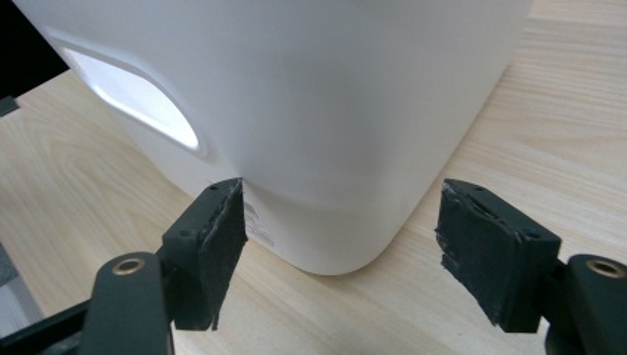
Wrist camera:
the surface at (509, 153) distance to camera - 19.3 centimetres
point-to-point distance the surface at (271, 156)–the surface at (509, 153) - 16.6 centimetres
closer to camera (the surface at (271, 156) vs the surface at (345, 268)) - the surface at (271, 156)
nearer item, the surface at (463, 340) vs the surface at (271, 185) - the surface at (271, 185)
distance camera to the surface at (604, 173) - 17.2 centimetres
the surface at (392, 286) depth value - 15.3 centimetres
